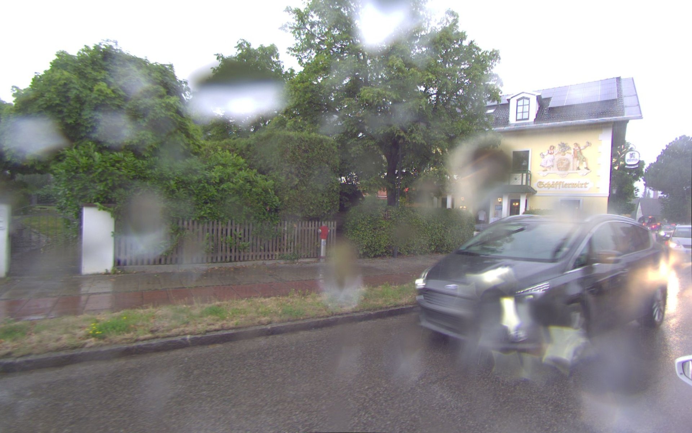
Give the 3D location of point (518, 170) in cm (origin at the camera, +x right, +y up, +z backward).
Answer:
(1015, 280, -2125)

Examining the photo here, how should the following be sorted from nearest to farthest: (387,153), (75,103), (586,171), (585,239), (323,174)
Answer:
(585,239) < (75,103) < (323,174) < (387,153) < (586,171)

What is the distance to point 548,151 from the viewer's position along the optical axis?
21.6 metres

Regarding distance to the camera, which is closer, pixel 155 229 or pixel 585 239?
pixel 585 239

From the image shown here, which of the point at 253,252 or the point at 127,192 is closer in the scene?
the point at 127,192

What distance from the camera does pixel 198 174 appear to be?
26.2ft

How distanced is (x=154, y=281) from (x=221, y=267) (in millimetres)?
1381

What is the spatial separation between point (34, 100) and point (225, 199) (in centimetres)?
376

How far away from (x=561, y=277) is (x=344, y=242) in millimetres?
7289

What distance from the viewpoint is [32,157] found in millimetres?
6805

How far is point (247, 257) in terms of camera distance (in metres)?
8.87

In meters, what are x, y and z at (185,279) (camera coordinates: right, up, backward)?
(-3.64, -1.28, -7.89)

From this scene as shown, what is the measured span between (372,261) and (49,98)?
26.1 feet

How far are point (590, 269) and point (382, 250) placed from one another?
7.98 metres

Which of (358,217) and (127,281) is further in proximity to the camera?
(358,217)

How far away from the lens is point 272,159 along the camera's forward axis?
915cm

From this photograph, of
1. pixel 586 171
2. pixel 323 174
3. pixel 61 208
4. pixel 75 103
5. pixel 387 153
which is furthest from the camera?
pixel 586 171

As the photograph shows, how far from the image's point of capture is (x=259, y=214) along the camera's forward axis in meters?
8.91

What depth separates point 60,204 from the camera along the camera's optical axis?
25.0 feet

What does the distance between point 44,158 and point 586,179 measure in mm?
23888

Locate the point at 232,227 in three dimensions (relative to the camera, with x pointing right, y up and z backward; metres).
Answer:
(-2.83, -0.20, -8.66)

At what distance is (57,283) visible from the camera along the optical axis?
6437mm

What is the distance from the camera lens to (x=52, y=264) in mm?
7125
